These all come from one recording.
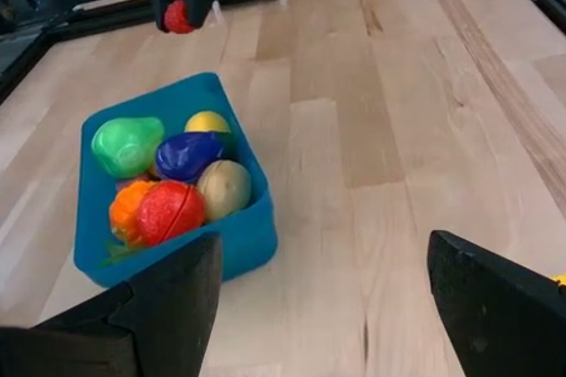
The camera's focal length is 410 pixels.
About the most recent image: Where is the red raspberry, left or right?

left

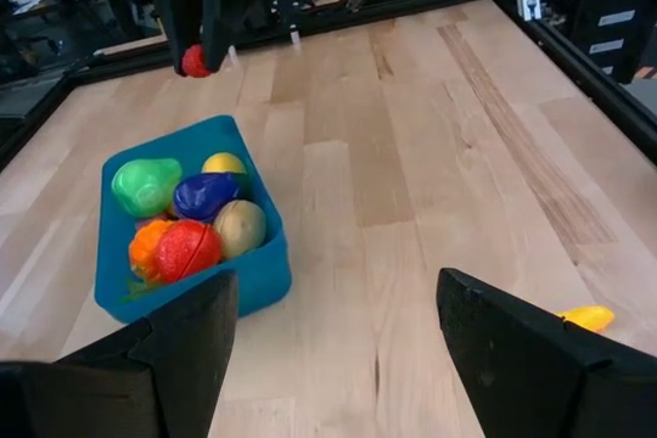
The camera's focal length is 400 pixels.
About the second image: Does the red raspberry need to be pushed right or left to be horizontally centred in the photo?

right

